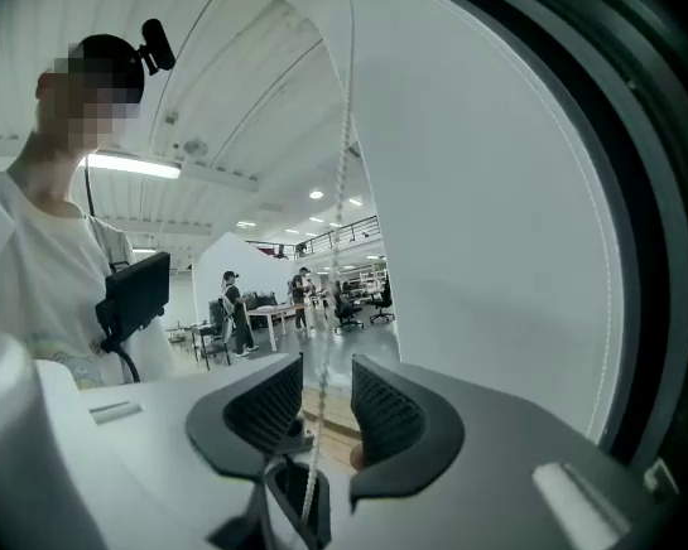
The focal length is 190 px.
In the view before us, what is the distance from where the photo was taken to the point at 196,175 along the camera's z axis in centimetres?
154.7

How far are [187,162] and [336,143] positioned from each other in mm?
1561

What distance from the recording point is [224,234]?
308.7cm

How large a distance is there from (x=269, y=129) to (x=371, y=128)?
1.84m

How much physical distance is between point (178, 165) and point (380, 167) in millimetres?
1944

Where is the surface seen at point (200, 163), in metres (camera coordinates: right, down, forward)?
(-1.552, -1.212, 1.539)

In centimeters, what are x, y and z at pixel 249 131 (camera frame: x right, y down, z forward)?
(-86.0, -133.0, 136.6)

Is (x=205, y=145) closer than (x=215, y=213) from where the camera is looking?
Yes

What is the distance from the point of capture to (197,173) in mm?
1548

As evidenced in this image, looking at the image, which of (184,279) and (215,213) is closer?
(215,213)

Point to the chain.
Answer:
[338, 202]

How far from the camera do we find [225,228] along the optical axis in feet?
9.49

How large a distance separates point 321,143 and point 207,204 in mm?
2057

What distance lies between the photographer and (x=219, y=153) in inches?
59.15

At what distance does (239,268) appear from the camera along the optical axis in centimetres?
402.1

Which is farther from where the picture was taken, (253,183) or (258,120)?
(253,183)

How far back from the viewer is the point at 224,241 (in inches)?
149.48

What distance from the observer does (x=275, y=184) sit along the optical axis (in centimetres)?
200.6
